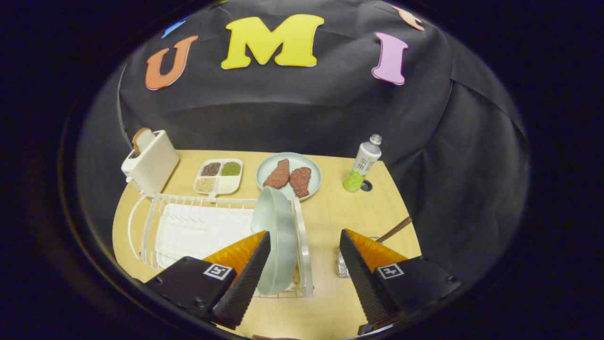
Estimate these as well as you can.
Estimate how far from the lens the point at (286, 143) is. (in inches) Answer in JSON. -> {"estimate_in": 24.9}
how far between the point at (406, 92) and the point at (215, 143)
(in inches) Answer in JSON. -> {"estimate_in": 34.8}
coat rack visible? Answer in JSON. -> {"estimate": false}
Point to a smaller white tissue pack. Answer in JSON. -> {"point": null}
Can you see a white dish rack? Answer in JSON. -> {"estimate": true}
